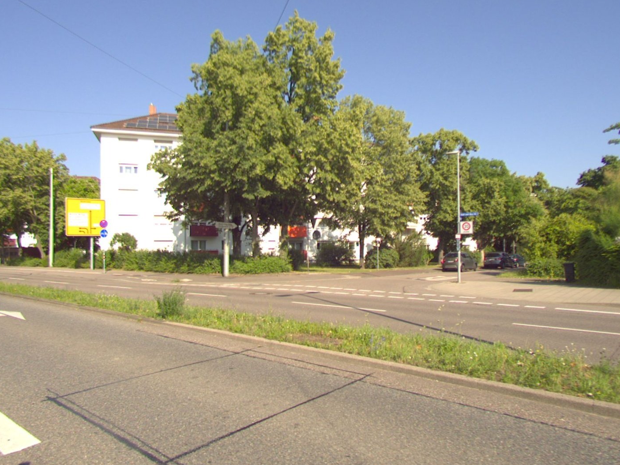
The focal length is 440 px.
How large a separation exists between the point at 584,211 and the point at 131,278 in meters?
31.6

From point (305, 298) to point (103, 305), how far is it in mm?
6029

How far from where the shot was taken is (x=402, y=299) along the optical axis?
13.8 meters

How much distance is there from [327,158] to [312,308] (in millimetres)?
13951

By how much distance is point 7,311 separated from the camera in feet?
35.5

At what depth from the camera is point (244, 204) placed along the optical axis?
27.9 metres

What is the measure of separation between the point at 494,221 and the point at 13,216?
55504 mm

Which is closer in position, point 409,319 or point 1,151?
point 409,319

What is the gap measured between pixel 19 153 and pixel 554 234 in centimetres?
4655

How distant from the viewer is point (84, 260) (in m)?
38.8

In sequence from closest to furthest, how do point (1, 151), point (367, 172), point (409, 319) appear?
1. point (409, 319)
2. point (367, 172)
3. point (1, 151)

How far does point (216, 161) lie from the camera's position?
913 inches

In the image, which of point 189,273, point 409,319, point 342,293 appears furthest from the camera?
point 189,273

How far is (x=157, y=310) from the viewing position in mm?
9606

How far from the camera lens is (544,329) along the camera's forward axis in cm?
846

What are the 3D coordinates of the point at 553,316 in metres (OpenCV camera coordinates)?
(5.63, 1.89, 10.35)

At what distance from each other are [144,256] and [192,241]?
1569 cm

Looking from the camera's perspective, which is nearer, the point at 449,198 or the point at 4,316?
the point at 4,316

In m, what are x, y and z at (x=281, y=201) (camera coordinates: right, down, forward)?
(-1.78, -1.88, 27.74)

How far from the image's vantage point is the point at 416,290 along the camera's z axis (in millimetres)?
18190

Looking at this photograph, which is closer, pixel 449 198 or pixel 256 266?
pixel 256 266

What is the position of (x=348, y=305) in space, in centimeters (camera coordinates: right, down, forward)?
(107, 197, 1228)

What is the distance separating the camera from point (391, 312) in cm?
1069
